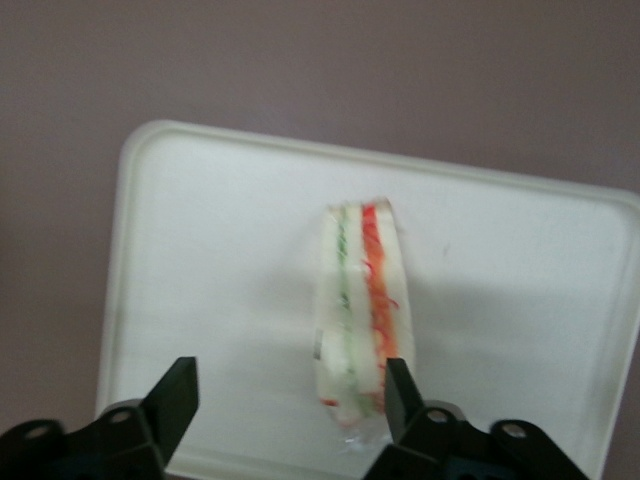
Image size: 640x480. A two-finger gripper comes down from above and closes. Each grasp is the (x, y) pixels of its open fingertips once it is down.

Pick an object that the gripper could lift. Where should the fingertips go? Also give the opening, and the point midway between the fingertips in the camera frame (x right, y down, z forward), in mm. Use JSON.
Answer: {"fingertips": [[300, 327], [423, 328]], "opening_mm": 83, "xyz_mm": [26, 56, 263]}

